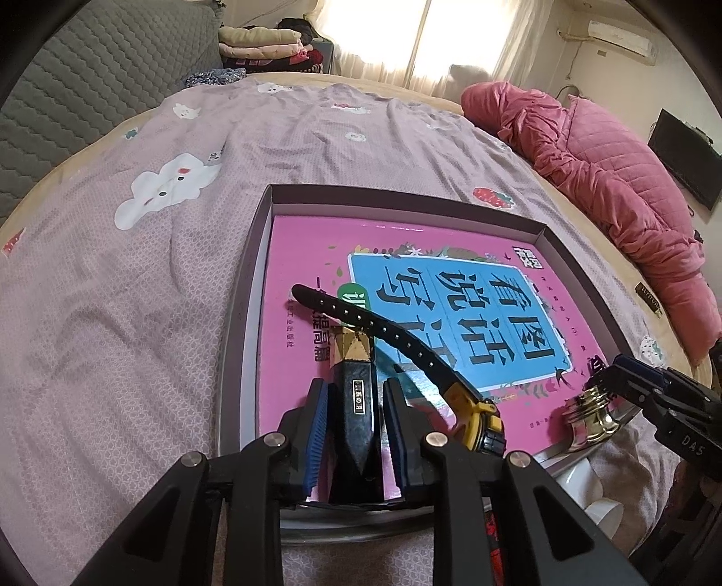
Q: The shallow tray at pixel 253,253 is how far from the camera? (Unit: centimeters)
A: 16 cm
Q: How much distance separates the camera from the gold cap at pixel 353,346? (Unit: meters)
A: 0.13 m
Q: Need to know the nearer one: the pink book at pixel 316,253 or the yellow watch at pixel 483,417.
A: the yellow watch
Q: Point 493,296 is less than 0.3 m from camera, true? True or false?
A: true
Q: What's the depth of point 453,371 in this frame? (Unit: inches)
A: 5 in
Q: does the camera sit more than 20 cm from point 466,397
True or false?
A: false
